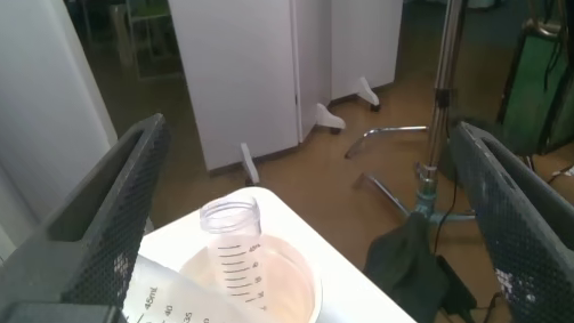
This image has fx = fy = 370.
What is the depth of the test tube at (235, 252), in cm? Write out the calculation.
Real span ≈ 2.7 cm
Opposite edges: (209, 255), (261, 251)
Apparent span = √((261 − 209)² + (255 − 251)²) = 52 px
Depth = focal length × real span ÷ apparent span = 370 × 2.7 ÷ 52 = 19.2 cm
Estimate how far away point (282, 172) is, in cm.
148.2
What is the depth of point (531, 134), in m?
1.432
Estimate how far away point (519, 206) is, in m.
0.088
